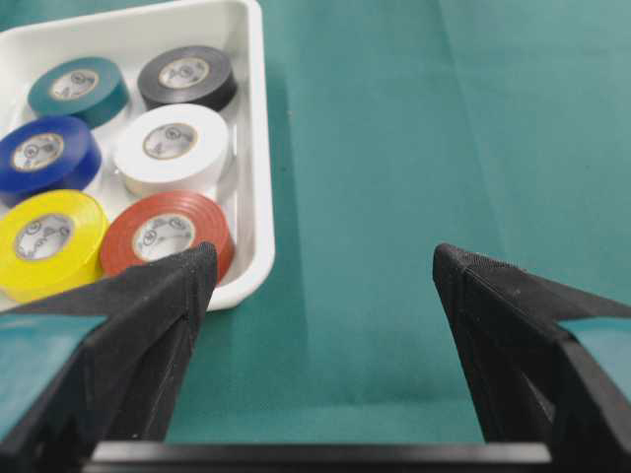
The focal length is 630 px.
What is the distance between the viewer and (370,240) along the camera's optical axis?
14.45 inches

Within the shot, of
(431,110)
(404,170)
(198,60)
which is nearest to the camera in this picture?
(404,170)

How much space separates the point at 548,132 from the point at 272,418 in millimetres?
255

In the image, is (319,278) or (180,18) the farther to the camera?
(180,18)

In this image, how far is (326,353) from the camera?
322 millimetres

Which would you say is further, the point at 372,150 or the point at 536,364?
the point at 372,150

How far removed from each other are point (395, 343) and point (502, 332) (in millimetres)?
213

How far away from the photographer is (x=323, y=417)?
0.986 ft

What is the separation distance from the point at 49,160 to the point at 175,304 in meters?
0.324

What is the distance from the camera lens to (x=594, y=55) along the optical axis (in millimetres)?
452

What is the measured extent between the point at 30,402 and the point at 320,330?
248 mm

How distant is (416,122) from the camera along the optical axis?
0.428m

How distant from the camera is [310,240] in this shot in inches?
14.64

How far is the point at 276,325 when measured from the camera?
0.337m

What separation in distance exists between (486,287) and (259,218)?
221 mm

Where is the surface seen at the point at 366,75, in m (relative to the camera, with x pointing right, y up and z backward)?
(0.045, 0.117, -0.468)

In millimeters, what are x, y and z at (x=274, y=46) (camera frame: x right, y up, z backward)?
(-25, 150, -505)

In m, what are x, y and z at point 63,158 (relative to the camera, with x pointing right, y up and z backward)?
(-0.160, 0.049, -0.415)

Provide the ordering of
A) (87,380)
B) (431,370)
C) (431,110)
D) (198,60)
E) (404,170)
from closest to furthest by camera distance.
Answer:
(87,380) < (431,370) < (404,170) < (431,110) < (198,60)

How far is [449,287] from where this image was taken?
0.149 meters

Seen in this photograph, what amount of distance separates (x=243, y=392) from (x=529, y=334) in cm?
23.2

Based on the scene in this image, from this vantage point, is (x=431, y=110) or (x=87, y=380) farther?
(x=431, y=110)

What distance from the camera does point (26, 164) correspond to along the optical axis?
420mm
